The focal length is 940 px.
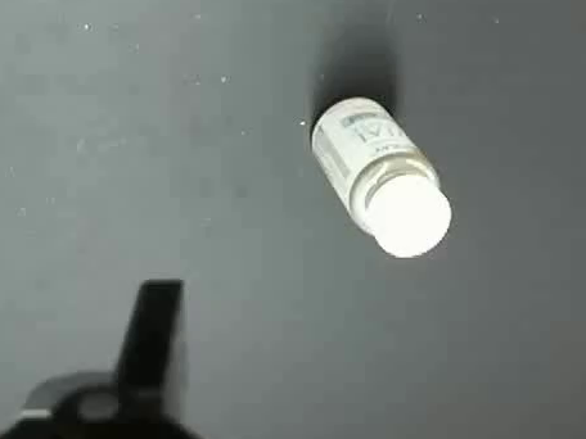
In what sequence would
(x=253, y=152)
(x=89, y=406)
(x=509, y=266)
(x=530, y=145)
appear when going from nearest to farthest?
1. (x=89, y=406)
2. (x=253, y=152)
3. (x=530, y=145)
4. (x=509, y=266)

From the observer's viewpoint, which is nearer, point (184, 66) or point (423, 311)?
point (184, 66)

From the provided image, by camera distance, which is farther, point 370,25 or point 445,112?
point 445,112

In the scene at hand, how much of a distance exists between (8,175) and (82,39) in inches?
3.59

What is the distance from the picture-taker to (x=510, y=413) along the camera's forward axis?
0.736m

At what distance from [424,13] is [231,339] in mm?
246

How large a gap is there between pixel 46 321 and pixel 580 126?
0.361 m

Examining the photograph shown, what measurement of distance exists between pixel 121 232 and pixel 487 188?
0.780 ft

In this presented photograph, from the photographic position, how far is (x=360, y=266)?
2.050 feet

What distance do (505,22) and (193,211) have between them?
21.7 centimetres

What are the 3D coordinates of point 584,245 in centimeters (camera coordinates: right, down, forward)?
(20.3, 1.8, 66.6)

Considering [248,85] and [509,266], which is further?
[509,266]

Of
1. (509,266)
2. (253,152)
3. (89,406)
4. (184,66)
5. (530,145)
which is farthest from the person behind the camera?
(509,266)

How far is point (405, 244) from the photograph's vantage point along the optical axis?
48.1 cm

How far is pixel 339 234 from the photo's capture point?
608 millimetres

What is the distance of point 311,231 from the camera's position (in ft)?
1.971

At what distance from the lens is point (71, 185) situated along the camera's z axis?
542 mm

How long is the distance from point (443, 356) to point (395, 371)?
3.7cm

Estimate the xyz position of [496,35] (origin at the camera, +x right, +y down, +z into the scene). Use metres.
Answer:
(0.121, -0.110, 0.563)

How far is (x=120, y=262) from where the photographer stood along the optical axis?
57.7 centimetres

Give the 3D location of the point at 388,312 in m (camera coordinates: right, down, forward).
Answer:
(0.066, 0.064, 0.652)

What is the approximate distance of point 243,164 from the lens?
0.563 meters

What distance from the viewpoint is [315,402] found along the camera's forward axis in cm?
67.7
